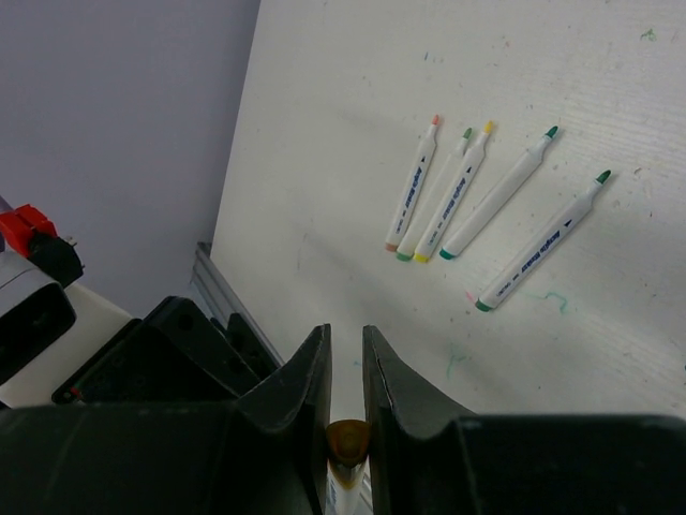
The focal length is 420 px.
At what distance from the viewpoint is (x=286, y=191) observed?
0.508 metres

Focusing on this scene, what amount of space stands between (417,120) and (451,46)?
5.9 centimetres

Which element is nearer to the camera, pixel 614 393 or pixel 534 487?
pixel 534 487

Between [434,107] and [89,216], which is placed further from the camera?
[89,216]

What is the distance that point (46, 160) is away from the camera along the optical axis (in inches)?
21.87

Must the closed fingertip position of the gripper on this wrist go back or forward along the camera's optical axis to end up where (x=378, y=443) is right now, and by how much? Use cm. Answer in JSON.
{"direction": "back", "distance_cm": 6.9}

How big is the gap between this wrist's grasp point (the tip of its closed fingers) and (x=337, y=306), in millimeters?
276

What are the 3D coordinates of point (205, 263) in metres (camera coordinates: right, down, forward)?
(-0.245, -0.001, 0.705)

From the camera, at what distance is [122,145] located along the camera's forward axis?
23.49 inches

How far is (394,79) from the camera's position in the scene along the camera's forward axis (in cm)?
36.4

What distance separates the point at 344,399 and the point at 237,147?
412 mm

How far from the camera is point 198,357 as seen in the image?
7.68 inches

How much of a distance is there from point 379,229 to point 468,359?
138 mm

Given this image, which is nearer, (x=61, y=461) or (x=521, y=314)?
(x=61, y=461)

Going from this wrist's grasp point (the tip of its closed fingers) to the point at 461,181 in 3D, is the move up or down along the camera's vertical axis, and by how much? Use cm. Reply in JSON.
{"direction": "up", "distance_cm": 7.6}

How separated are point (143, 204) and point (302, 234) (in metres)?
0.324

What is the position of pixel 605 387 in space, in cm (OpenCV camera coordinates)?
(13.9, 6.8, 22.8)

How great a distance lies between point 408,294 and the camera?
13.60 inches

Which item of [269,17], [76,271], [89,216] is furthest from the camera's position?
[89,216]

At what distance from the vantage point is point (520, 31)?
0.271 meters

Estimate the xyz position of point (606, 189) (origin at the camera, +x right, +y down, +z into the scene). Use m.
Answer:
(0.140, -0.041, 0.230)

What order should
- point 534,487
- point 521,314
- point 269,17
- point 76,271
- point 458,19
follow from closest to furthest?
point 534,487 → point 76,271 → point 521,314 → point 458,19 → point 269,17

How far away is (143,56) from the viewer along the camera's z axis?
56.0cm

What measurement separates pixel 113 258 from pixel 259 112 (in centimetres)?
33.4

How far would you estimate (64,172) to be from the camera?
1.879 ft

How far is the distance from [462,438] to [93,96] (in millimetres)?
668

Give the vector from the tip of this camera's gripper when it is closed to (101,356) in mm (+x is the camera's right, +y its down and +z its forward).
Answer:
(-109, 23, 34)
